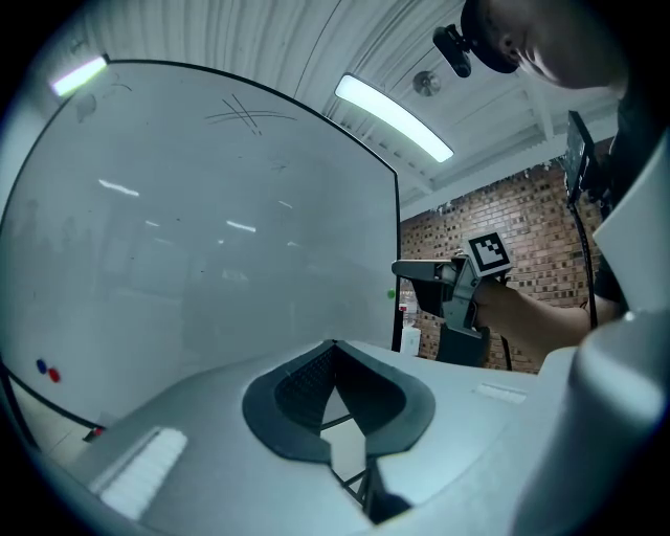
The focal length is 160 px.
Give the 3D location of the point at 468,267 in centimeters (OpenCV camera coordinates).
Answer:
(19.4, 0.2, 19.3)

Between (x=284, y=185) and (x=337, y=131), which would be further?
(x=337, y=131)

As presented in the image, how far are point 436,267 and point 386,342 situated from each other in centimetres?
34.4

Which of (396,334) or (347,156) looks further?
(396,334)

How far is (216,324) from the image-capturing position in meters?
0.22

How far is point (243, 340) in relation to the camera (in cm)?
24.3

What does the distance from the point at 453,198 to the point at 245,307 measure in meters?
2.41

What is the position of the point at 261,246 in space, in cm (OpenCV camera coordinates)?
(-14.0, -3.7, 28.0)

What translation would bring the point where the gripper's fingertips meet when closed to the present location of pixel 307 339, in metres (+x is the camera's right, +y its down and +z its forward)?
(-0.069, 0.103, 0.206)

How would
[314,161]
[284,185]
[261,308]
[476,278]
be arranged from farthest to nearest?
[314,161], [284,185], [261,308], [476,278]

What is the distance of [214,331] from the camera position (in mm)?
216

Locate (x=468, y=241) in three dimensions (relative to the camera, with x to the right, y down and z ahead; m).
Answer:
(0.203, -0.038, 0.200)

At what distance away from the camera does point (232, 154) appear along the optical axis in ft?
0.82

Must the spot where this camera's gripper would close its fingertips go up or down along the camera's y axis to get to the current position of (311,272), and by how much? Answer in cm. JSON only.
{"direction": "up", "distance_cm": 4.0}

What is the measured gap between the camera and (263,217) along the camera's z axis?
0.28m

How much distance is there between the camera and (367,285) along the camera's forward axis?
1.438 ft

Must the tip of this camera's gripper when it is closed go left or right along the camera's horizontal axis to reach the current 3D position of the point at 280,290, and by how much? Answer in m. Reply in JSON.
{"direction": "left", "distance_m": 0.115}

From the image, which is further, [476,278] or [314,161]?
[314,161]

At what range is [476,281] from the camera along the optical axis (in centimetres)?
18.4

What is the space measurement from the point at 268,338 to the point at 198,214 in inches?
10.14

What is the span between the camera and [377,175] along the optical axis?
523mm

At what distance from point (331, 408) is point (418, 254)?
223.2 cm

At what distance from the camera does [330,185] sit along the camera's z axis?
15.35 inches

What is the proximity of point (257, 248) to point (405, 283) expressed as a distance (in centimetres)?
232.6

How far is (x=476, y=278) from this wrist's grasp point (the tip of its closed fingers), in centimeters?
21.1

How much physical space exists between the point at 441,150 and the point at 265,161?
5.258ft

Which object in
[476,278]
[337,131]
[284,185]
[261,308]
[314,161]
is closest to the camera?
[476,278]
